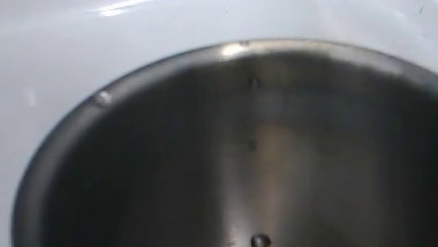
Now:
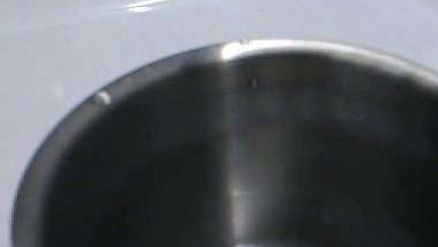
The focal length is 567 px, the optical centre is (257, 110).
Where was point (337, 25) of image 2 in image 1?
[304, 26]
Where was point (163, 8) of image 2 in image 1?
[131, 12]
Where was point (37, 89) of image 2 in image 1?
[7, 97]
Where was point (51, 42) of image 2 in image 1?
[19, 49]
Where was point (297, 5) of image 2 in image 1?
[265, 6]
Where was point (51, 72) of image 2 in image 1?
[20, 79]
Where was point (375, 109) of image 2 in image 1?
moved
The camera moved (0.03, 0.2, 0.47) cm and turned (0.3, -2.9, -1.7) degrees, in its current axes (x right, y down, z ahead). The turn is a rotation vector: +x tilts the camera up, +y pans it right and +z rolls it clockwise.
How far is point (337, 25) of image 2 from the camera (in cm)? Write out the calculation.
Same point in image 1: (304, 26)
Lens distortion: small
Corrected for the turn = (304, 26) rotated by (-0.3, 2.9, 1.7) degrees = (335, 30)
Shift in y = 30 - 25 = 5 px, too small to triangulate
Estimated depth ≈ 28.0 cm
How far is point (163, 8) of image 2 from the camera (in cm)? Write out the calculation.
Same point in image 1: (131, 12)
Lens distortion: small
Corrected for the turn = (131, 12) rotated by (-0.3, 2.9, 1.7) degrees = (164, 13)
Shift in y = 13 - 8 = 5 px, too small to triangulate
Estimated depth ≈ 29.7 cm
